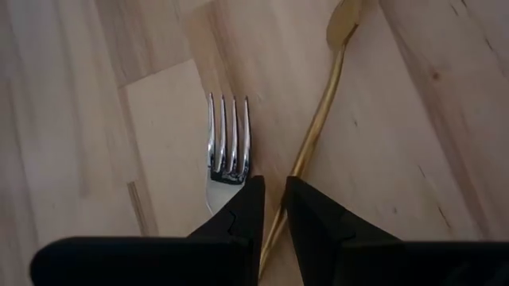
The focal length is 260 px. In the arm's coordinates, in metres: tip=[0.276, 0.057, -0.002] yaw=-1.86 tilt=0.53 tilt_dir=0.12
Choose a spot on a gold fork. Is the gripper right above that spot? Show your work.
Gold fork: at (319, 119)
Going straight down, the gripper lands at: (283, 189)
Offset right in the picture ≈ 0.018 m
Offset up in the picture ≈ 0.032 m
Picture right, in the arm's axes = (cos(yaw), sin(yaw)) = (cos(-1.86), sin(-1.86)) = (-0.285, -0.958)
Picture up, in the arm's axes = (-sin(yaw), cos(yaw)) = (0.958, -0.285)
Move = offset right * picture right + offset up * picture up = 0.018 * (-0.285, -0.958) + 0.032 * (0.958, -0.285) = (0.026, -0.026) m
Target = tip + move = (0.276, 0.057) + (0.026, -0.026) = (0.302, 0.031) m
Length of the move = sqrt(0.026^2 + (-0.026)^2) = 0.037 m
Lined up (within 0.02 m)? 0.037 >= 0.02, so no
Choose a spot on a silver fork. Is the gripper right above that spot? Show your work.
Silver fork: at (227, 176)
Going straight down, the gripper lands at: (283, 189)
Offset right in the picture ≈ -0.026 m
Offset up in the picture ≈ 0.006 m
Picture right, in the arm's axes = (cos(yaw), sin(yaw)) = (cos(-1.86), sin(-1.86)) = (-0.285, -0.958)
Picture up, in the arm's axes = (-sin(yaw), cos(yaw)) = (0.958, -0.285)
Move = offset right * picture right + offset up * picture up = -0.026 * (-0.285, -0.958) + 0.006 * (0.958, -0.285) = (0.013, 0.023) m
Target = tip + move = (0.276, 0.057) + (0.013, 0.023) = (0.289, 0.080) m
Length of the move = sqrt(0.013^2 + 0.023^2) = 0.026 m
Lined up (within 0.02 m)? 0.026 >= 0.02, so no
